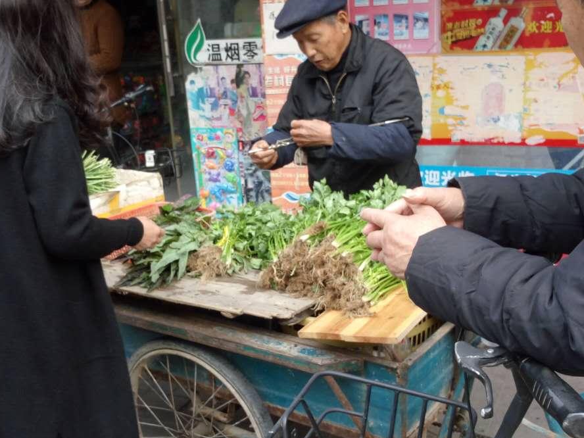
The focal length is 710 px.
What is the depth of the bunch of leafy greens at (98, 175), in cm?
391.8
